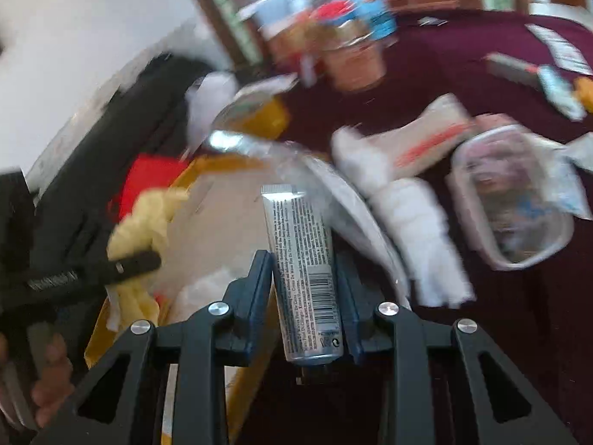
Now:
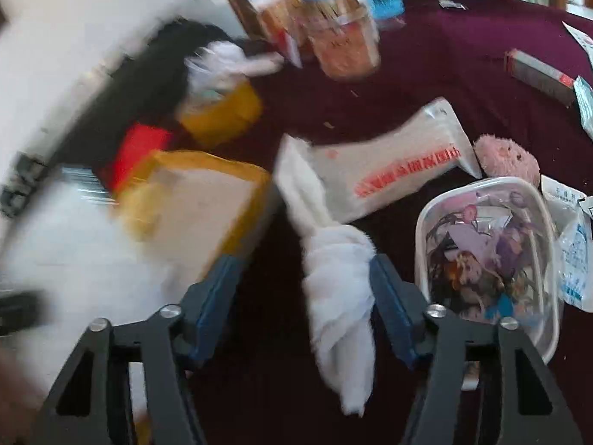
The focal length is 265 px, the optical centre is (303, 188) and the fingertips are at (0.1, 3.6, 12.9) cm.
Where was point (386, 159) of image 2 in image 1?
[415, 137]
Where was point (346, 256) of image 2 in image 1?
[419, 194]
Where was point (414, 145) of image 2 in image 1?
[434, 125]
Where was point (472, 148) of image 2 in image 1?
[475, 122]
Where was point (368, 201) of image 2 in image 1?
[408, 169]
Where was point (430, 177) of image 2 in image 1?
[448, 147]
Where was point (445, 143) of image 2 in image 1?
[456, 121]
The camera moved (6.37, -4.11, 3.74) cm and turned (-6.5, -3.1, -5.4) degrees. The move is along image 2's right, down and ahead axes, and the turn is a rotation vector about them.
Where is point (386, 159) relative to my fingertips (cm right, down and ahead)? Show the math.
Same point in image 1: (415, 137)
Lens distortion: too large to triangulate
Estimated depth ≈ 17.7 cm
Right of the camera ≈ 5.8 cm
Down from the camera ≈ -2.0 cm
Offset = (right, down, depth) - fingertips = (5.8, -2.0, 17.7) - (0.1, 3.6, 12.9) = (5.7, -5.6, 4.8) cm
Between the fingers? no
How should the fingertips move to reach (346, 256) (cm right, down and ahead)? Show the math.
Same point in image 1: (419, 194)
Lens distortion: too large to triangulate
Estimated depth ≈ 12.5 cm
Right of the camera = (x - centre x) * depth / focal length = (346 - 303) * 12.5 / 265 = 2.0 cm
Down from the camera = (y - centre y) * depth / focal length = (256 - 188) * 12.5 / 265 = 3.2 cm
Offset = (right, down, depth) - fingertips = (2.0, 3.2, 12.5) - (0.1, 3.6, 12.9) = (1.9, -0.4, -0.4) cm
Between the fingers? maybe
